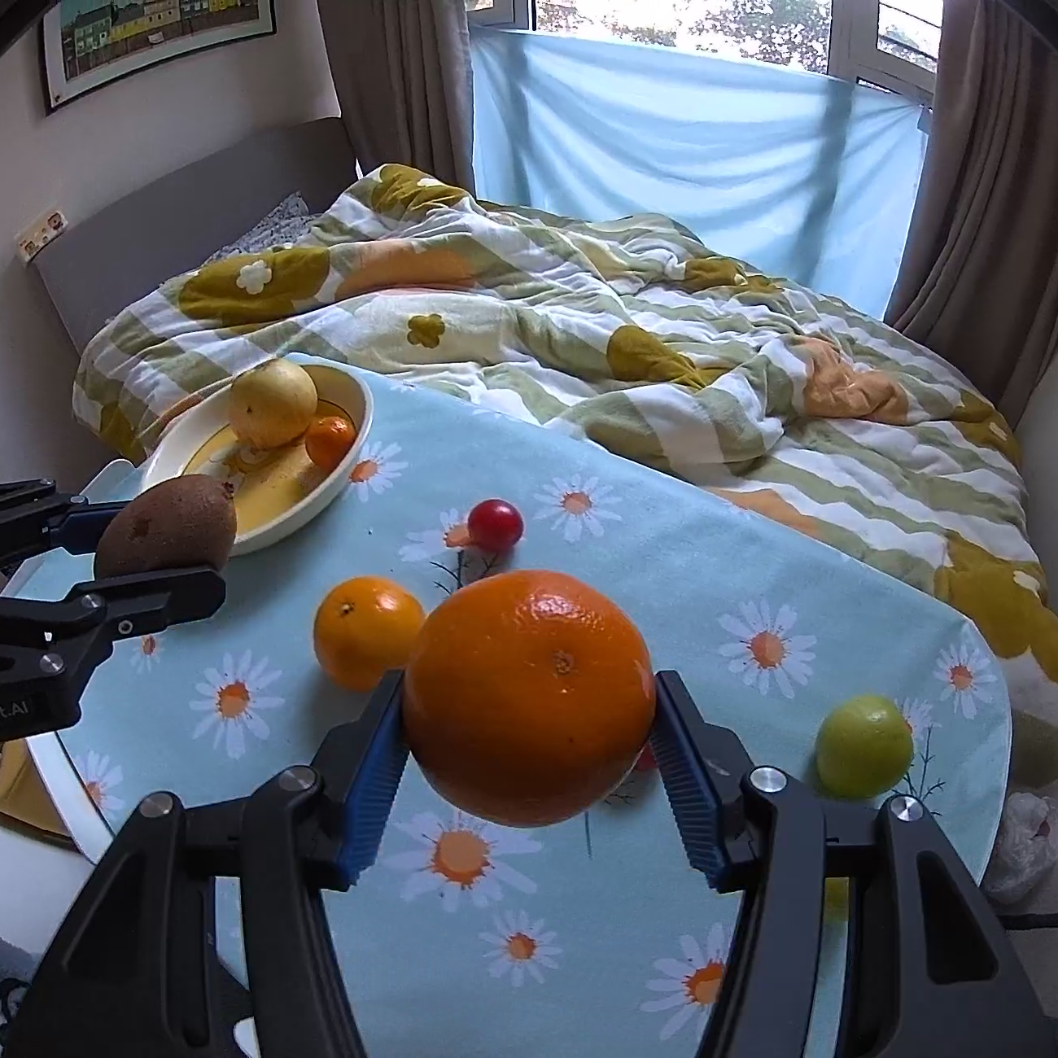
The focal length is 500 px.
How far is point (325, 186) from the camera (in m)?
1.185
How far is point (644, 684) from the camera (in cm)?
10.1
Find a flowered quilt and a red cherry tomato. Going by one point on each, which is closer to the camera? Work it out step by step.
Flowered quilt: at (641, 343), depth ~ 66.6 cm
Red cherry tomato: at (492, 523), depth ~ 28.1 cm
Compare the depths: 28.1 < 66.6
Answer: red cherry tomato
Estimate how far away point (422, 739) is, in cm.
9.7
